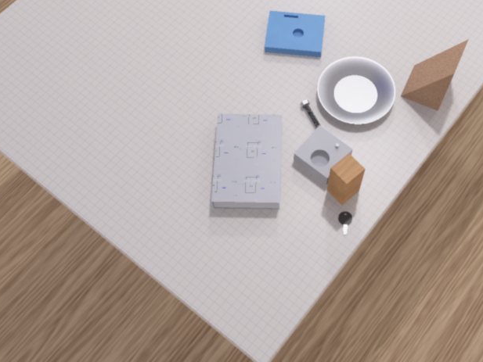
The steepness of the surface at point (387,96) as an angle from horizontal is 28 deg.
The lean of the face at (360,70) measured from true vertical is 62 deg.
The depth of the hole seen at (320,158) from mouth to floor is 1.4 cm.
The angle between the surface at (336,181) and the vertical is 0 deg.
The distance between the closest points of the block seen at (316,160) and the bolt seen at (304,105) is 0.7 cm.
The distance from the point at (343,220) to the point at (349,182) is 9.9 cm.
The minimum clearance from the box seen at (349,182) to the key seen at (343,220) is 1.2 cm.
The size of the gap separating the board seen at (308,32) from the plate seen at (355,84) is 3.4 cm.
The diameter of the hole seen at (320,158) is 3.4 cm.
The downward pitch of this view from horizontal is 67 deg.
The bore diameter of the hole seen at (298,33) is 2.2 cm.
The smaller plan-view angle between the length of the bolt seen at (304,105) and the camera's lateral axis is 64 deg.
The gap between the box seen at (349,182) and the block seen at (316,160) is 0.9 cm.
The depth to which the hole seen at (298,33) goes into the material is 0.9 cm.
